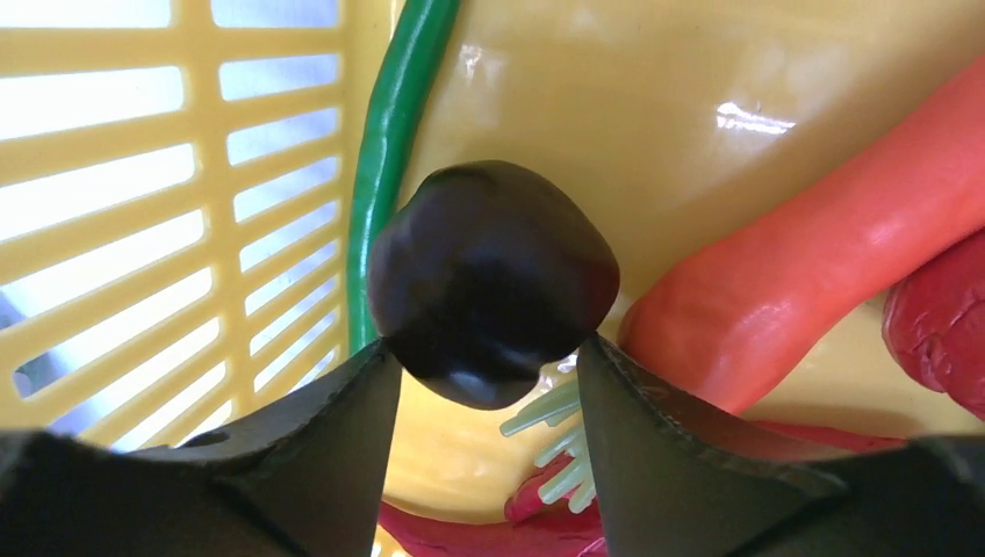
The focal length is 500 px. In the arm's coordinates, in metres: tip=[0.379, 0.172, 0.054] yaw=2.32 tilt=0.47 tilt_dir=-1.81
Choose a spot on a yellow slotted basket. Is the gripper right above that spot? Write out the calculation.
Yellow slotted basket: at (152, 139)
Spot straight below the gripper: (485, 340)
Offset right in the picture: about -0.051 m
Offset up in the picture: about 0.066 m
Picture right, in the arm's axes = (cos(yaw), sin(yaw)) = (cos(2.32), sin(2.32)) = (-0.681, 0.732)
Picture up, in the arm's axes = (-sin(yaw), cos(yaw)) = (-0.732, -0.681)
Move = offset right * picture right + offset up * picture up = -0.051 * (-0.681, 0.732) + 0.066 * (-0.732, -0.681) = (-0.014, -0.082) m
Goal = tip + move = (0.379, 0.172) + (-0.014, -0.082) = (0.365, 0.090) m
Distance to move = sqrt((-0.014)^2 + (-0.082)^2) = 0.083 m
Lined up (within 0.02 m)? 0.083 >= 0.02, so no
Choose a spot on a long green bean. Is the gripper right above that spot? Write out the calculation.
Long green bean: at (401, 128)
Spot straight below the gripper: (485, 340)
Offset right in the picture: about -0.029 m
Offset up in the picture: about 0.057 m
Picture right, in the arm's axes = (cos(yaw), sin(yaw)) = (cos(2.32), sin(2.32)) = (-0.681, 0.732)
Picture up, in the arm's axes = (-sin(yaw), cos(yaw)) = (-0.732, -0.681)
Move = offset right * picture right + offset up * picture up = -0.029 * (-0.681, 0.732) + 0.057 * (-0.732, -0.681) = (-0.022, -0.060) m
Goal = tip + move = (0.379, 0.172) + (-0.022, -0.060) = (0.357, 0.112) m
Distance to move = sqrt((-0.022)^2 + (-0.060)^2) = 0.064 m
Lined up (within 0.02 m)? 0.064 >= 0.02, so no
